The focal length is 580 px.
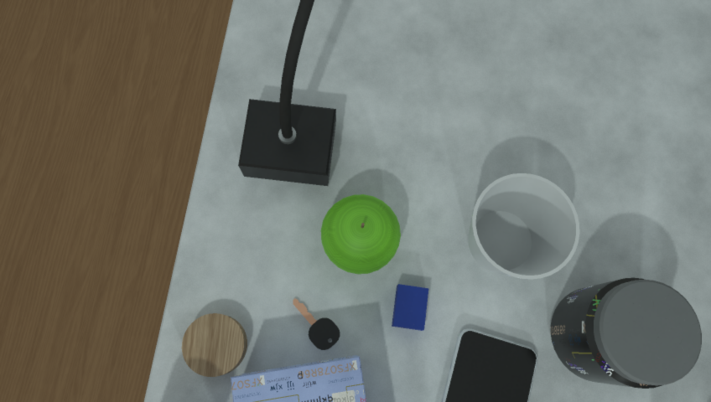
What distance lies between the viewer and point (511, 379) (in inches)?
20.72

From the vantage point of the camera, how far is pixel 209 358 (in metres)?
0.509

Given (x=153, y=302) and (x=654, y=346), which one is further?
(x=153, y=302)

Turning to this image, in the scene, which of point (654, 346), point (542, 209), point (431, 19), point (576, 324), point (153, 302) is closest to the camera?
point (654, 346)

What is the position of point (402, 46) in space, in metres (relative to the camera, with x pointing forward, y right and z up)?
(0.613, 0.049, 0.164)

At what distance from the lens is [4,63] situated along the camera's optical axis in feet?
5.007

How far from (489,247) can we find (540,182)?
0.291 ft

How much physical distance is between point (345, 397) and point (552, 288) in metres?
0.232

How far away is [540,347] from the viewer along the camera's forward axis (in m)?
0.542

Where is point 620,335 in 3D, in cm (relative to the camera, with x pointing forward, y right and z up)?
(44.5, 20.3, -10.3)

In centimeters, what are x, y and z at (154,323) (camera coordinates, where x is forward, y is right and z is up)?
(137.8, -47.8, -29.2)

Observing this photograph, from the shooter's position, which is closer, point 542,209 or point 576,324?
point 576,324

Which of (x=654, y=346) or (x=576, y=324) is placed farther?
(x=576, y=324)

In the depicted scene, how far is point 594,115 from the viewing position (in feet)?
1.975

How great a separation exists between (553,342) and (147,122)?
125.1 centimetres

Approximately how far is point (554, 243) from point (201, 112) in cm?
118.1

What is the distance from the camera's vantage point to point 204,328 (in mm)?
516

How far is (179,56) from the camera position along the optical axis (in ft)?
5.082

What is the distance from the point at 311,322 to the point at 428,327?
0.358 feet

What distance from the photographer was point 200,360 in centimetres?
50.9

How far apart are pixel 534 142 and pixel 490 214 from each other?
92mm

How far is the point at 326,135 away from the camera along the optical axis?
54.3cm

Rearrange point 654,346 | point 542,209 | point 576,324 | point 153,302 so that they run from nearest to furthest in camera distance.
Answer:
point 654,346
point 576,324
point 542,209
point 153,302
